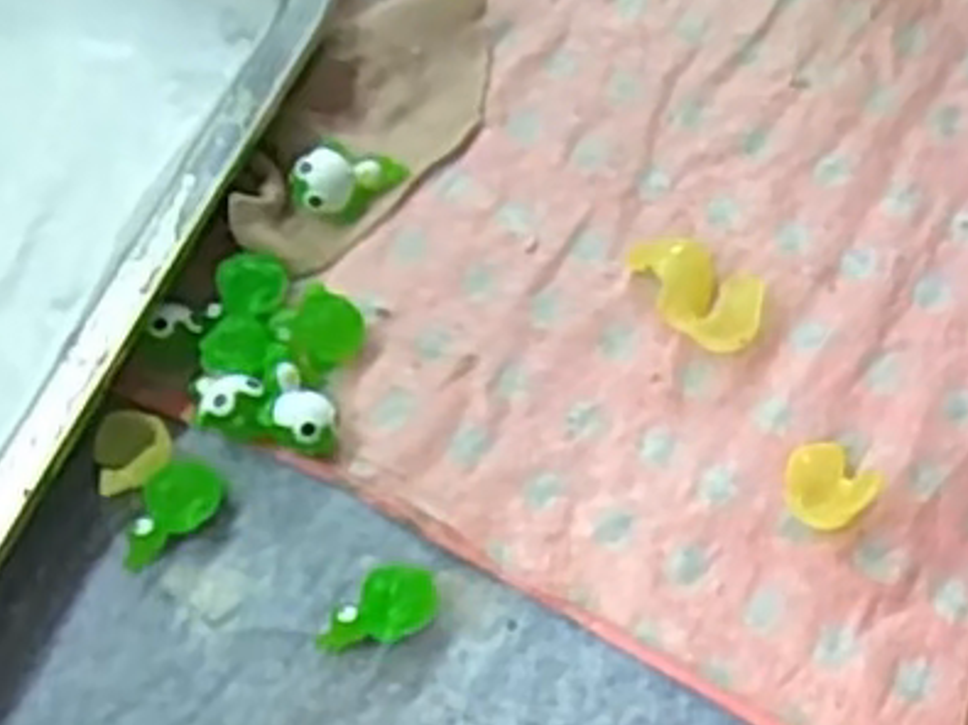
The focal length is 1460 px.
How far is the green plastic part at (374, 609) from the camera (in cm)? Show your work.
Opposite edges: (320, 634), (436, 614)
Actual size ≈ 2.5 cm
Size in pixels = √((436 - 320)² + (634 - 614)²) = 118 px
Depth = focal length · actual size / size in pixels = 1460 · 2.5 / 118 = 30.9 cm
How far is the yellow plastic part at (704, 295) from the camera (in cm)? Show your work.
Opposite edges: (629, 252), (760, 331)
Actual size ≈ 3.6 cm
Size in pixels = √((760 - 629)² + (331 - 252)²) = 153 px
Depth = focal length · actual size / size in pixels = 1460 · 3.6 / 153 = 34.4 cm
